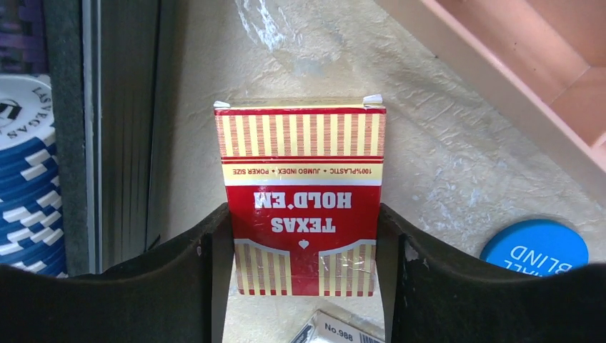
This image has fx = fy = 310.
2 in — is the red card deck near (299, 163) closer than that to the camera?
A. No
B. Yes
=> A.
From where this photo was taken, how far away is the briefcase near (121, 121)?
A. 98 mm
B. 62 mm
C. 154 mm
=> A.
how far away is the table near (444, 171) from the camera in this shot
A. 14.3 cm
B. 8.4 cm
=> A.
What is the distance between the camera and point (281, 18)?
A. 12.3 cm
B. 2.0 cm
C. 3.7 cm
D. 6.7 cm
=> A.
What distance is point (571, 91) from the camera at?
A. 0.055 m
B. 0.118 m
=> B.
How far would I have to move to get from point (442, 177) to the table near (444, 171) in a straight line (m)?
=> 0.003 m
